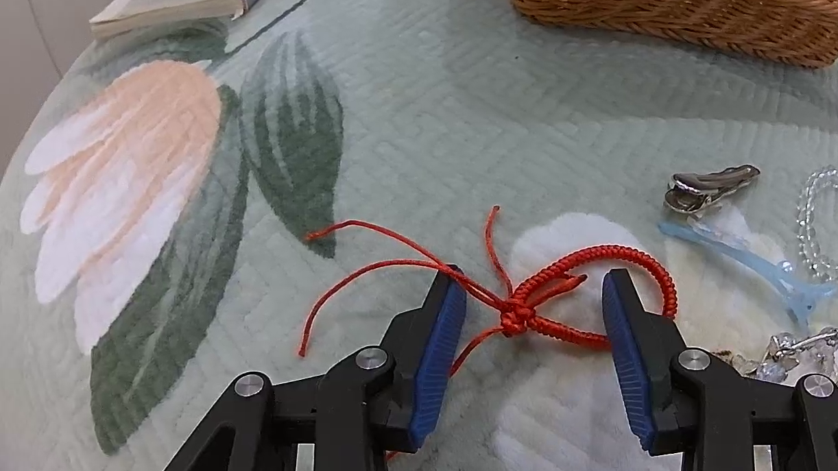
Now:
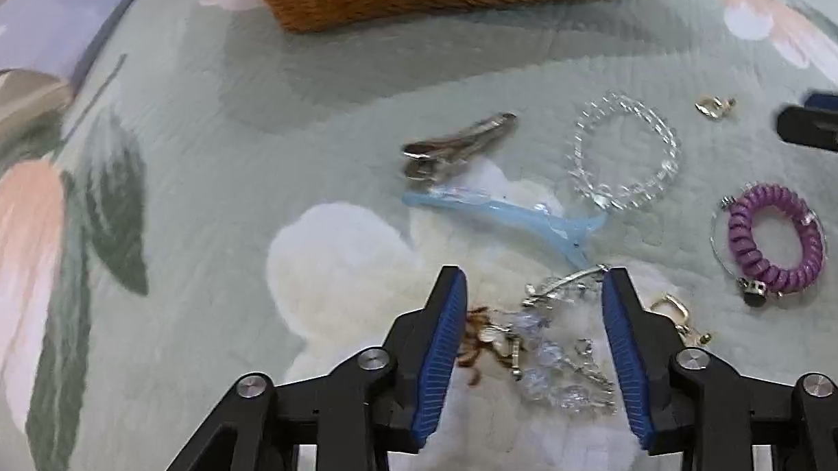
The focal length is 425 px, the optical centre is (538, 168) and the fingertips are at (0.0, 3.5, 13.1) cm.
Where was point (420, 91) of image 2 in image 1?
[669, 121]
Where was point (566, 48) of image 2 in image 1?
[790, 113]
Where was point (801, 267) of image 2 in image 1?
out of view
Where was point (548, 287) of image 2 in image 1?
[797, 343]
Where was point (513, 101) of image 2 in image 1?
[751, 155]
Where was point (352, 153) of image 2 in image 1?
[605, 167]
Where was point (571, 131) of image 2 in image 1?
[800, 197]
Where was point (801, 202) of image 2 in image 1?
out of view
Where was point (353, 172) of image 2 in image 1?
[607, 187]
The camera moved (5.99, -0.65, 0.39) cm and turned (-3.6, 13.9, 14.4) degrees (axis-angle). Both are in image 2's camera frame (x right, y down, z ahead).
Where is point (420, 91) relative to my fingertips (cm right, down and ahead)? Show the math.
In image 1: (669, 121)
Lens distortion: too large to triangulate
Depth by eye ≈ 18.8 cm
Right of the camera ≈ -5.4 cm
Down from the camera ≈ -3.5 cm
From the fingertips = (right, down, depth) − fingertips = (-5.4, -3.5, 18.8) − (0.0, 3.5, 13.1) = (-5.4, -7.0, 5.7) cm
Between the fingers? no
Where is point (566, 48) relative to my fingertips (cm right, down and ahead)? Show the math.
In image 1: (790, 113)
Lens distortion: too large to triangulate
Depth by eye ≈ 22.9 cm
Right of the camera ≈ 1.6 cm
Down from the camera ≈ -6.7 cm
From the fingertips = (right, down, depth) − fingertips = (1.6, -6.7, 22.9) − (0.0, 3.5, 13.1) = (1.6, -10.2, 9.8) cm
Between the fingers? no
